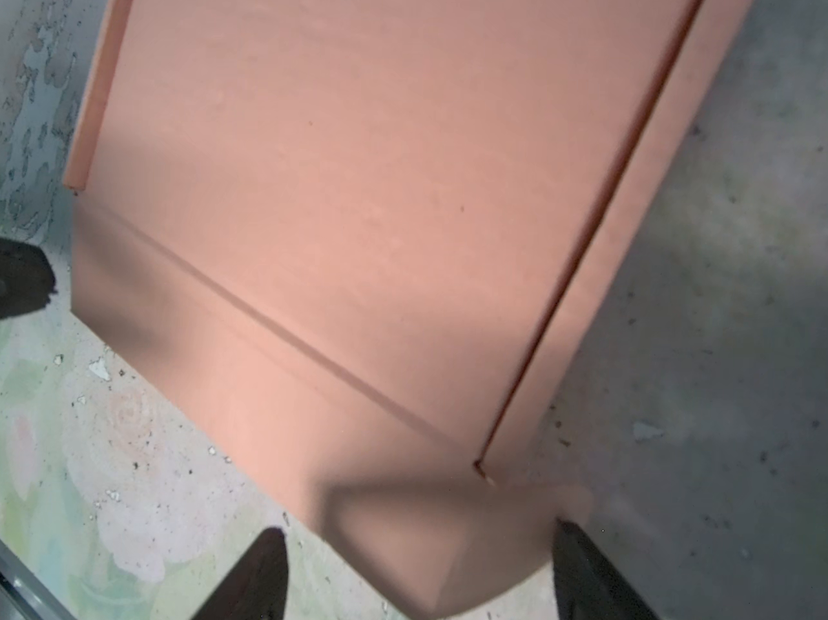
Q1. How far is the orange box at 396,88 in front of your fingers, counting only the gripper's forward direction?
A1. 4 cm

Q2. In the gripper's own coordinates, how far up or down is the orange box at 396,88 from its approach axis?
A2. 8 cm up

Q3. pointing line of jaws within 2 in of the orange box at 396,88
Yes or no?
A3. No

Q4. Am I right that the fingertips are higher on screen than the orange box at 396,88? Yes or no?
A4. No

